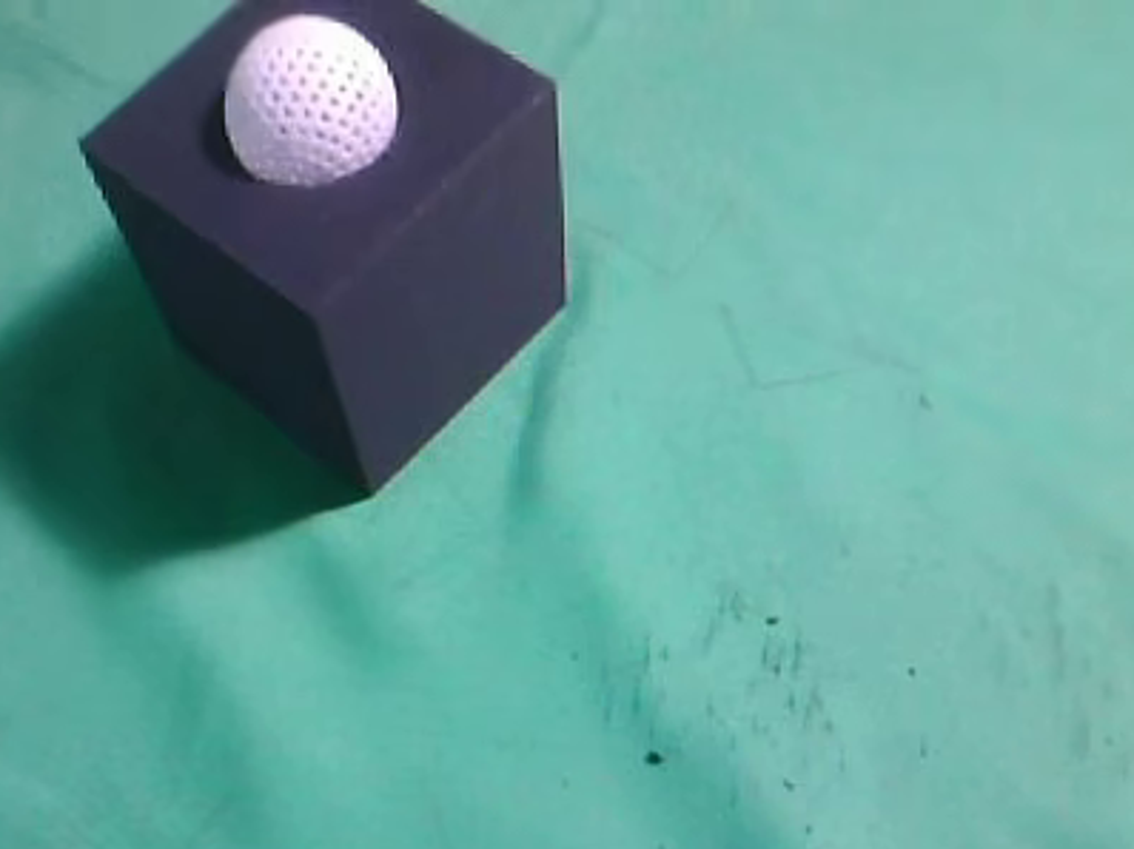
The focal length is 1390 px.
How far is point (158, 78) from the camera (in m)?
0.340
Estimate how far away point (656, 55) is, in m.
0.430
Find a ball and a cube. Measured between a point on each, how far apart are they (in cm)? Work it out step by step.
Ball: pixel (311, 101), depth ≈ 31.4 cm
Cube: pixel (340, 243), depth ≈ 31.2 cm
Difference across the image ≈ 3.3 cm
Depth difference = 31.4 − 31.2 = 0.2 cm
Straight-line distance = √(difference across the image² + depth difference²) = √(3.3² + 0.2²) = 3.3 cm
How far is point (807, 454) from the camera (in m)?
0.366
